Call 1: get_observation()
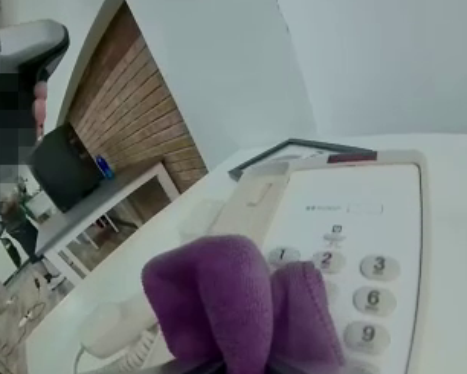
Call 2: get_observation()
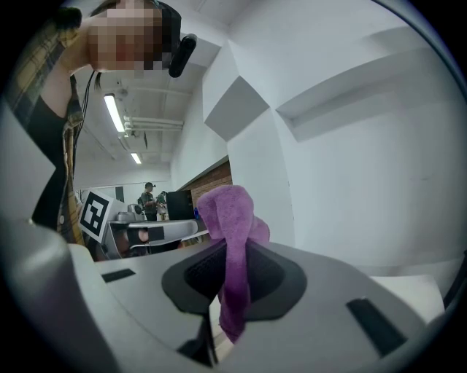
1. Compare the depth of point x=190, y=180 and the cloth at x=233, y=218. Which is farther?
point x=190, y=180
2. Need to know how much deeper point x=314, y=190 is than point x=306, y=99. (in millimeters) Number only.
122
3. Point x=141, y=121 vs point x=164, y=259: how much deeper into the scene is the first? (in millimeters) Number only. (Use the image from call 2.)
1623
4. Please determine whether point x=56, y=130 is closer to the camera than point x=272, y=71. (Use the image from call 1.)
no
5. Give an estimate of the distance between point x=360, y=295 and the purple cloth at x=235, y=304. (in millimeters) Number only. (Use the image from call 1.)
64
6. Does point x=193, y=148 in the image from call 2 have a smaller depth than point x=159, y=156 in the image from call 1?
no
